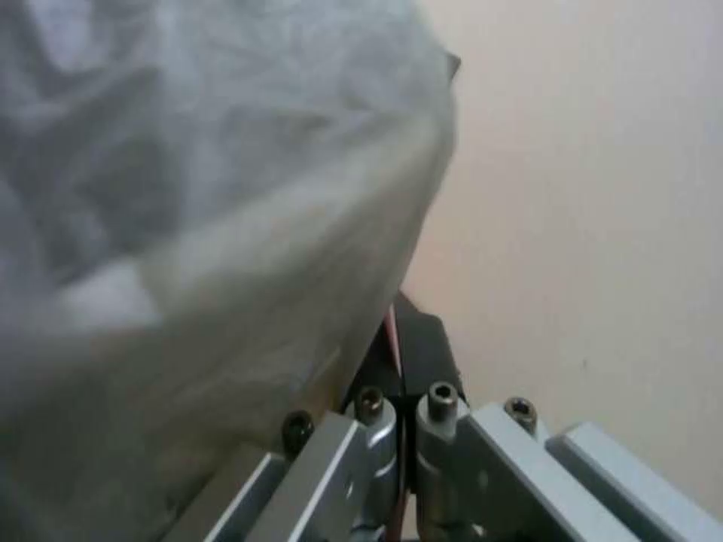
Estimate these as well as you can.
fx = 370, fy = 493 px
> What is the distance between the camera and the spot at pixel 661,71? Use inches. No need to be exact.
20 in
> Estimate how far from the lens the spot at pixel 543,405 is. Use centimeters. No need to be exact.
53 cm
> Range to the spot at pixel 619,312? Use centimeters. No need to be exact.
50 cm
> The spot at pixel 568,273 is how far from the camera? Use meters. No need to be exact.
0.54 m
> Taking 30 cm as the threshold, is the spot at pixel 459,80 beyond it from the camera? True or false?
True
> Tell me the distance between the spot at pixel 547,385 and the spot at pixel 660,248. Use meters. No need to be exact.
0.20 m
